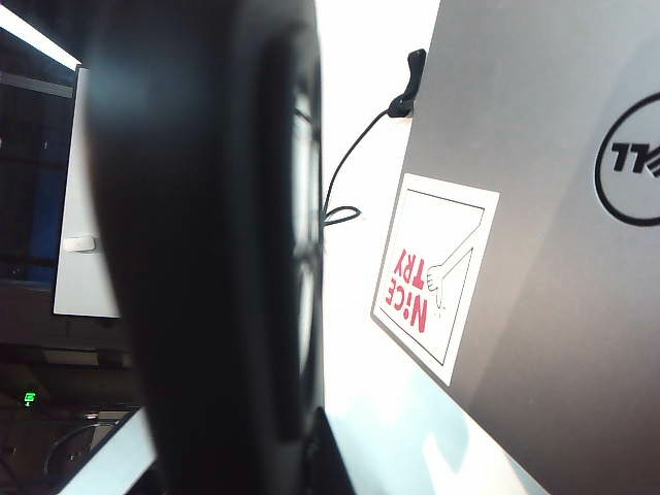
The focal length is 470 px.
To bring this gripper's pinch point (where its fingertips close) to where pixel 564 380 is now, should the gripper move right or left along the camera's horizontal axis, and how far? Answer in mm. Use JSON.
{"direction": "right", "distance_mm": 85}

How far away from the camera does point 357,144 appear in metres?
0.429

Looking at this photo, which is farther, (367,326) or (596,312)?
(367,326)

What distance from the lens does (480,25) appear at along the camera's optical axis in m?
0.232

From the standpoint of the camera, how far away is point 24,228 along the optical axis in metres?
3.728

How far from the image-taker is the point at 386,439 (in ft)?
0.985

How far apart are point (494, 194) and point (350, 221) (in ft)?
0.725

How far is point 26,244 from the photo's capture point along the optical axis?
3753mm

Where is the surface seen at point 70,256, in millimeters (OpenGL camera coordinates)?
(-1375, -53, -2443)

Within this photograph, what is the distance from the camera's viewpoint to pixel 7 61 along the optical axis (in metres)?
3.054

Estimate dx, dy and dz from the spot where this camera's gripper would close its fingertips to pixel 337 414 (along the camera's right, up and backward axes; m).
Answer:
(0.010, -0.099, -0.285)

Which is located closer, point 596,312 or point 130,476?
point 596,312

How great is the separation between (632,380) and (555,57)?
0.120m

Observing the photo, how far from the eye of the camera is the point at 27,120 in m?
3.582

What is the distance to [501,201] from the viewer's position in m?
0.198

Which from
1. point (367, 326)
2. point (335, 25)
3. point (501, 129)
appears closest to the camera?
point (501, 129)

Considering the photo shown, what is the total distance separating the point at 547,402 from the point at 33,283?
175.36 inches

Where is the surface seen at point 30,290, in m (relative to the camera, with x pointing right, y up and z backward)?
(-2.473, -0.359, -3.814)

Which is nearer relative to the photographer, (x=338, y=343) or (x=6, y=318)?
(x=338, y=343)

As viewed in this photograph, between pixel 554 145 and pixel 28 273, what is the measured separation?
4442 millimetres

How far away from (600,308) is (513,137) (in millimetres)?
82

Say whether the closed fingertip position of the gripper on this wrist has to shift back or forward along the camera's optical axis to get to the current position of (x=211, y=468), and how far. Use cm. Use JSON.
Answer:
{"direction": "back", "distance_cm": 3.3}

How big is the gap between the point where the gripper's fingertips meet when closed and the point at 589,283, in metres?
0.110

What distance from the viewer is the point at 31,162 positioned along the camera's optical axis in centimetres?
365.1

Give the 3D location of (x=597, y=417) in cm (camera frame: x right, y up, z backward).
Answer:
(8.0, -5.2, -14.3)

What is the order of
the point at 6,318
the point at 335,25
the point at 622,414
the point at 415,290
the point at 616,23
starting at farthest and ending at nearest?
the point at 6,318
the point at 335,25
the point at 415,290
the point at 616,23
the point at 622,414

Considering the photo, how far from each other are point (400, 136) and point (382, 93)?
0.219ft
